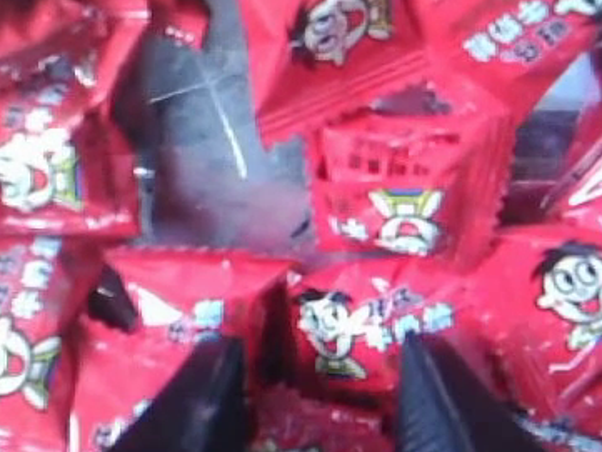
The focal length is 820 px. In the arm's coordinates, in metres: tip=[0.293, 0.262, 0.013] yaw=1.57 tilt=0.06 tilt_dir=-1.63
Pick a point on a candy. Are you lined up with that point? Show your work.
Candy: pixel (352, 326)
Where the gripper would land: (327, 343)
Error right in the picture: about 0.004 m
Error up in the picture: about 0.004 m
Picture right, in the arm's axes = (cos(yaw), sin(yaw)) = (cos(1.57), sin(1.57)) = (0.001, 1.000)
Picture up, in the arm's axes = (-sin(yaw), cos(yaw)) = (-1.000, 0.001)
Move = error right * picture right + error up * picture up = 0.004 * (0.001, 1.000) + 0.004 * (-1.000, 0.001) = (-0.004, 0.004) m
Goal = tip + move = (0.293, 0.262) + (-0.004, 0.004) = (0.289, 0.266) m
Length of the move = sqrt((-0.004)^2 + 0.004^2) = 0.006 m
Lined up (within 0.02 m)? 0.006 < 0.02, so yes
